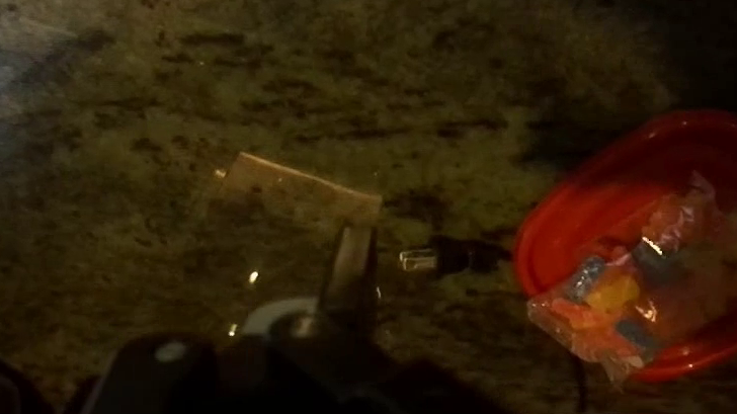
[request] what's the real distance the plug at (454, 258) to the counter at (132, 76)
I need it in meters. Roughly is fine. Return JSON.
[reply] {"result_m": 0.20}
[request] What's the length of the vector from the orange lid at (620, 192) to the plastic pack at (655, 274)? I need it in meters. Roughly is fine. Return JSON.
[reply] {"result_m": 0.05}
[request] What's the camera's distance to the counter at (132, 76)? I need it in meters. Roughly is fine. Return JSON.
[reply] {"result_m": 0.39}
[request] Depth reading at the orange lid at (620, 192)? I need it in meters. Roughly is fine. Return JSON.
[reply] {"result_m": 0.38}
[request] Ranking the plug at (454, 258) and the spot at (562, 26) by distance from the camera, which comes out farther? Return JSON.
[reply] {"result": "plug at (454, 258)"}
